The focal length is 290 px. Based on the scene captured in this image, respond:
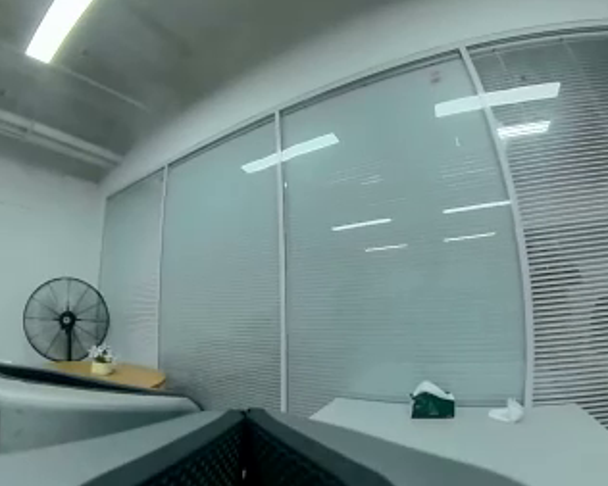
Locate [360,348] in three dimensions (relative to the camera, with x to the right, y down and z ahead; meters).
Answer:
(0.257, 0.456, 1.228)

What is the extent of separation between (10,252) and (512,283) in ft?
11.149

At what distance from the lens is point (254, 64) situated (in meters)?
1.865

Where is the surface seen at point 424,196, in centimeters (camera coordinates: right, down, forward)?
(51.6, -20.0, 123.9)

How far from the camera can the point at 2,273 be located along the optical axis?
65.05 inches

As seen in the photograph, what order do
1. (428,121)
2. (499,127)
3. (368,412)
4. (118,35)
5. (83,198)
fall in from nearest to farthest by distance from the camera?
(368,412) → (499,127) → (428,121) → (118,35) → (83,198)

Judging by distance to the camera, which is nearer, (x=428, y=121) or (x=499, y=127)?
(x=499, y=127)

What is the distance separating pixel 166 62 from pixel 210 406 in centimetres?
299.7

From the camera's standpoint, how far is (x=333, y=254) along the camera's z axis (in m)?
1.375

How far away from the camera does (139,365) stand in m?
1.725

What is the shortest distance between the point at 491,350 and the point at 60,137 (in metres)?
3.297

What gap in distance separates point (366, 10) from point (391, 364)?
1.916 metres

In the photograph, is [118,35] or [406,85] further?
[118,35]

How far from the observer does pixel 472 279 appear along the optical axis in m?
1.093

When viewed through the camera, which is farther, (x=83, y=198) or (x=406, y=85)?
(x=83, y=198)

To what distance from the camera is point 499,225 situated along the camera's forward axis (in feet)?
3.551

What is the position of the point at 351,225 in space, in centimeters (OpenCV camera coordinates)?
(21.9, -8.1, 136.2)

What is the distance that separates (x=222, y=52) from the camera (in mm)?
2068

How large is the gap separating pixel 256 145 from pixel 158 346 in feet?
5.046

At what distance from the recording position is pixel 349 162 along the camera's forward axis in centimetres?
142.9

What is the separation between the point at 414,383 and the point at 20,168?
345.7 cm

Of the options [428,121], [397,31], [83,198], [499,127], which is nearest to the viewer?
[499,127]

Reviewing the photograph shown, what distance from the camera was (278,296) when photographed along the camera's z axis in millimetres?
1458
